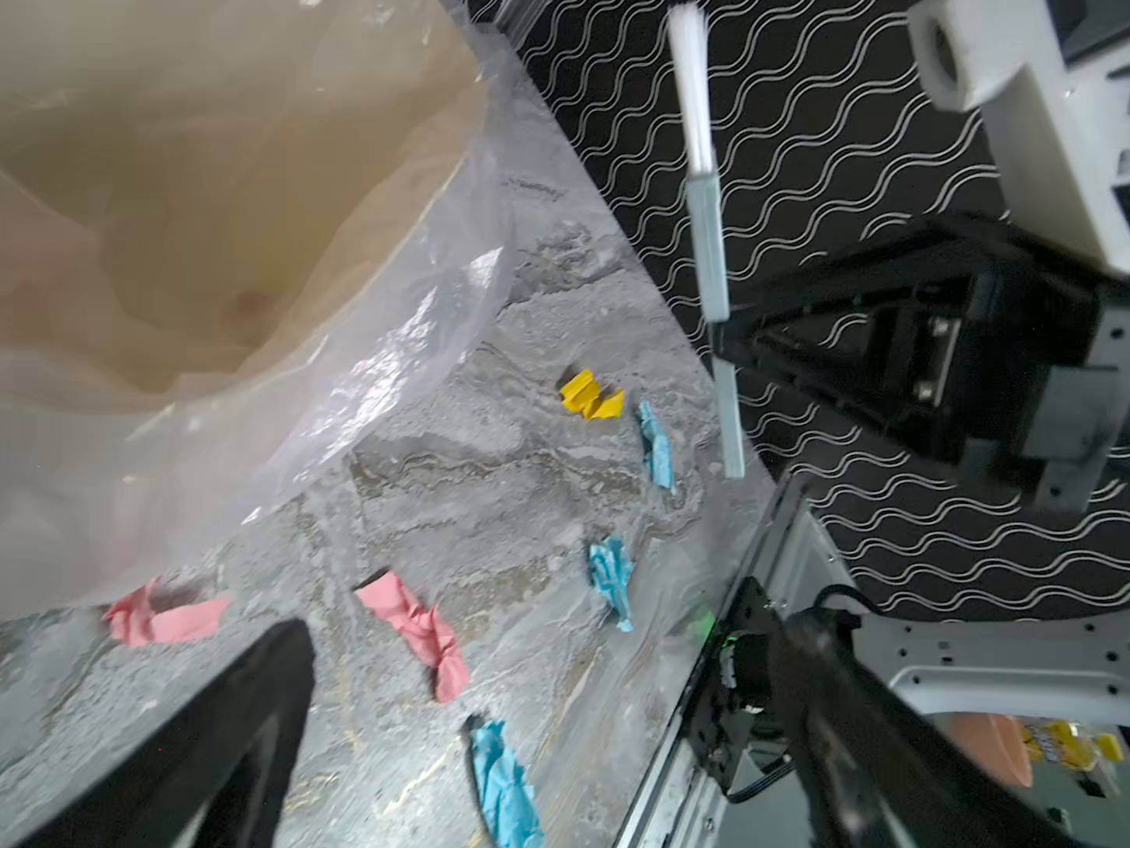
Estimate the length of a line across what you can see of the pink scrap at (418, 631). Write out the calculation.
Real span ~ 9.4 cm
Endpoints: (378, 578), (462, 689)
Span in the image = sqrt((462 - 378)**2 + (689 - 578)**2) = 139 px
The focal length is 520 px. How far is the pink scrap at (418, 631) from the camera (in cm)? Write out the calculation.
Distance = focal length * real span / span in the image = 520 * 9.4 / 139 = 35.2 cm
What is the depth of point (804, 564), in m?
0.707
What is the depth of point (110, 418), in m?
0.103
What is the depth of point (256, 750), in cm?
7.8
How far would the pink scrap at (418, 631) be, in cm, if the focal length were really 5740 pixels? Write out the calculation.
Distance = focal length * real span / span in the image = 5740 * 9.4 / 139 = 388.2 cm
